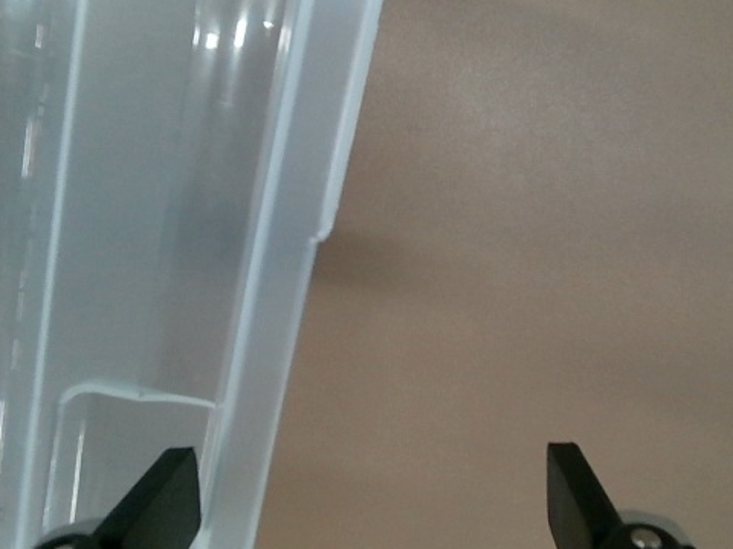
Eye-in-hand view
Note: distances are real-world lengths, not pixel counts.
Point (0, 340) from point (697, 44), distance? Approx. 39.5 centimetres
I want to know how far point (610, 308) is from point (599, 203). Approx. 6.3 centimetres
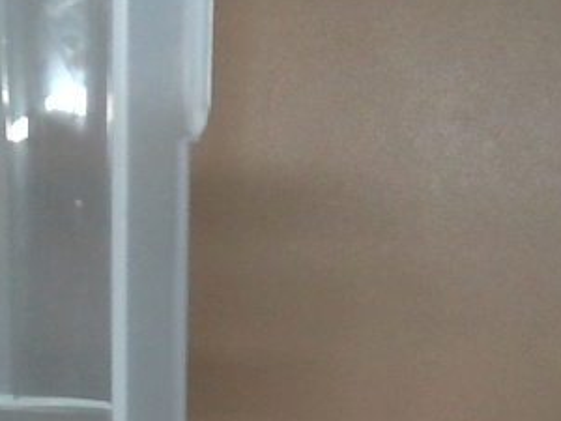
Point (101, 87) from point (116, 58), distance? Approx. 13.6 centimetres
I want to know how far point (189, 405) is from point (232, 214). Approx. 8.8 centimetres
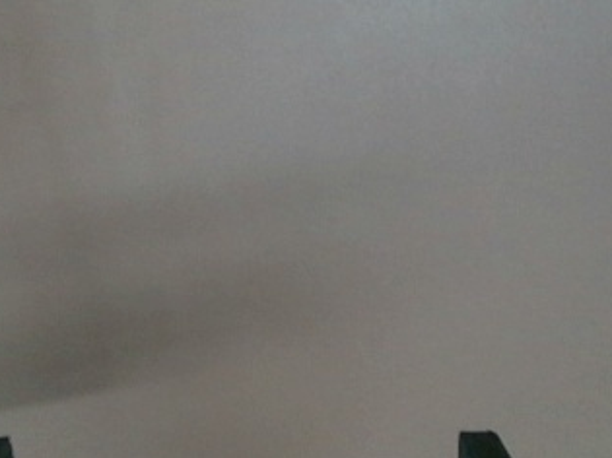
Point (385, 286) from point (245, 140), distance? Approx. 17.0 centimetres
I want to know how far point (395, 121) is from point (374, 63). Approx. 5.1 centimetres
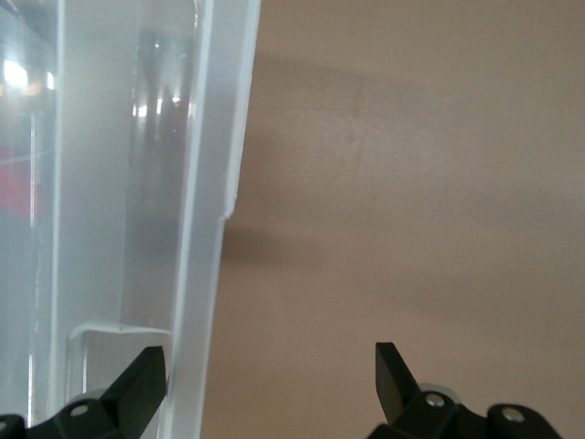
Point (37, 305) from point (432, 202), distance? Approx. 34.0 centimetres
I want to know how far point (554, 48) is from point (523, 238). Approx. 16.6 centimetres
